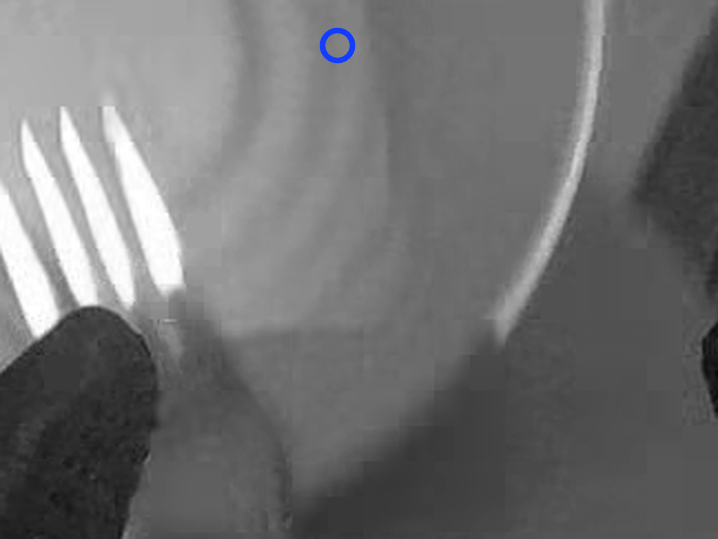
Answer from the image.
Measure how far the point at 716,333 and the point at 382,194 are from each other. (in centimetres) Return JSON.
{"answer_cm": 5.7}
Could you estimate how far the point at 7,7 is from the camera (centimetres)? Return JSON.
{"answer_cm": 14.8}
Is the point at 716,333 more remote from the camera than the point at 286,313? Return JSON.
{"answer": false}
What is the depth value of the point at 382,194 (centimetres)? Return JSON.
{"answer_cm": 14.2}
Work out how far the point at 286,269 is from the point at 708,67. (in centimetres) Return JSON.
{"answer_cm": 16.6}
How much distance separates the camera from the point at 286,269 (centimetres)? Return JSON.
{"answer_cm": 14.5}
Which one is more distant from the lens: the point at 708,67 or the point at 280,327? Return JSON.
{"answer": "point at 708,67"}
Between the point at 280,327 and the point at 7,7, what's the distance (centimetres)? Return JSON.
{"answer_cm": 6.9}
